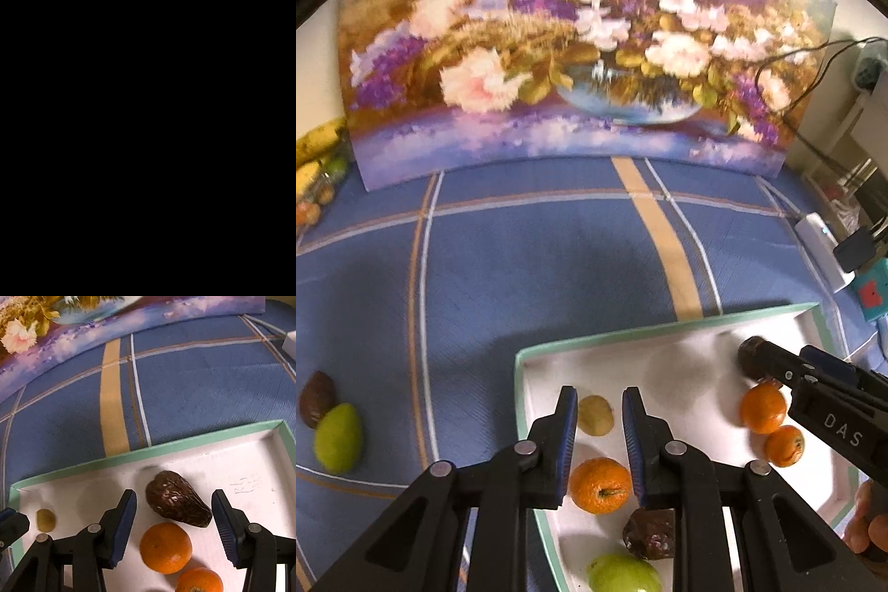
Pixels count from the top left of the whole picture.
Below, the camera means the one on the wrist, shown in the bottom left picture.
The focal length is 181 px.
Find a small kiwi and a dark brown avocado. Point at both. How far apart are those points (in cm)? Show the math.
Small kiwi: pixel (46, 520), depth ≈ 13.8 cm
Dark brown avocado: pixel (178, 503), depth ≈ 12.0 cm
Offset across the image ≈ 13.5 cm
Depth offset = 13.8 − 12.0 = 1.8 cm
Straight-line distance = √(offset across the image² + depth offset²) = √(13.5² + 1.8²) = 13.6 cm
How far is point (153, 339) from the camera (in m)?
0.230
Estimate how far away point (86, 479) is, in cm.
15.9
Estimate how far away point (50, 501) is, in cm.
15.7
